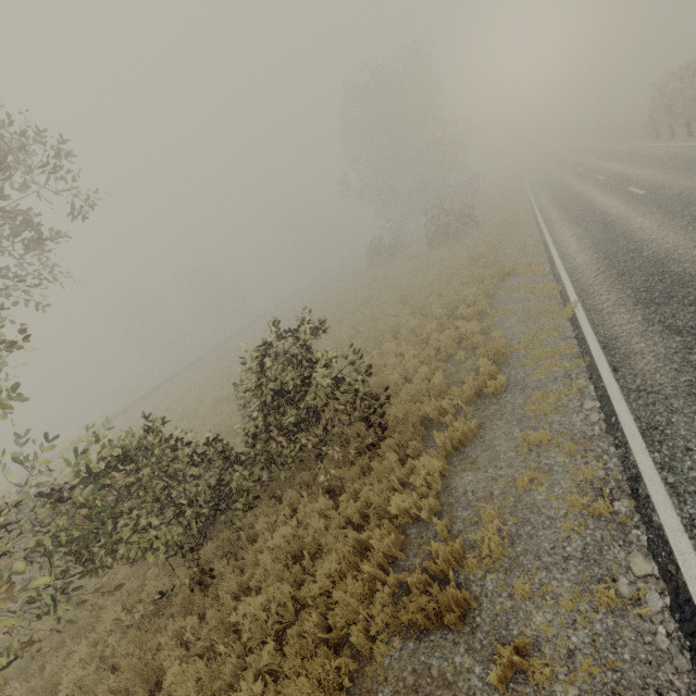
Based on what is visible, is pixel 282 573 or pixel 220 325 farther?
pixel 220 325

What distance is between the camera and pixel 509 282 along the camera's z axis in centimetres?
1379

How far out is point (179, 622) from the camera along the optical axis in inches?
247

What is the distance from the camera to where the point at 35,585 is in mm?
4816

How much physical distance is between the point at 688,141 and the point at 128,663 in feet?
101

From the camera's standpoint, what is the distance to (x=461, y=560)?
4.90 meters

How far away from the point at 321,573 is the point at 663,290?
9.10 meters

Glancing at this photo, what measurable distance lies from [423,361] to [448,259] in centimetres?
1294

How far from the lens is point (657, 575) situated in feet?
12.1

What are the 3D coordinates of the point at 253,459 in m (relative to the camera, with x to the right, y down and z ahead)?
(-2.25, 2.67, 8.34)

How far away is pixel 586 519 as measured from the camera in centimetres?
455

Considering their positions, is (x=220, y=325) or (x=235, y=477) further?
(x=220, y=325)

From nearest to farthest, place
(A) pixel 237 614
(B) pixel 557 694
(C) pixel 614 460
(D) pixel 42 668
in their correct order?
(B) pixel 557 694, (C) pixel 614 460, (A) pixel 237 614, (D) pixel 42 668

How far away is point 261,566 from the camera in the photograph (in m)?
6.56

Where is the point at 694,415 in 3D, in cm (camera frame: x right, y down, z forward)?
(482, 95, 484)

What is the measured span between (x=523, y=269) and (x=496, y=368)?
8.22 m

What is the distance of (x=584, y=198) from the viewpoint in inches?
728

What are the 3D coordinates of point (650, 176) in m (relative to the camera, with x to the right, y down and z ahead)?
(13.84, -7.83, 15.91)

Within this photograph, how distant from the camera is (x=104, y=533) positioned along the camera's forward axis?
5.68 meters

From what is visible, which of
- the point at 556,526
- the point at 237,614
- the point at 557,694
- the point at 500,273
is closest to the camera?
the point at 557,694

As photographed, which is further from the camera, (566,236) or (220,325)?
(220,325)

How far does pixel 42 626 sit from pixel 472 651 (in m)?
9.88
